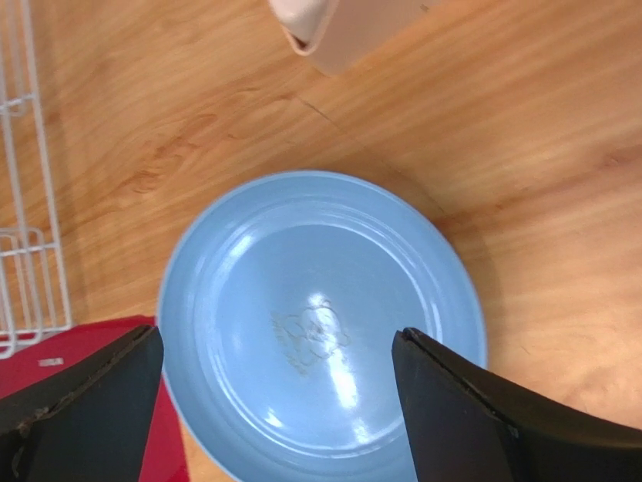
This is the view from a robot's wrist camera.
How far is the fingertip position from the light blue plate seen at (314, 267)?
Around 153 mm to the light blue plate.
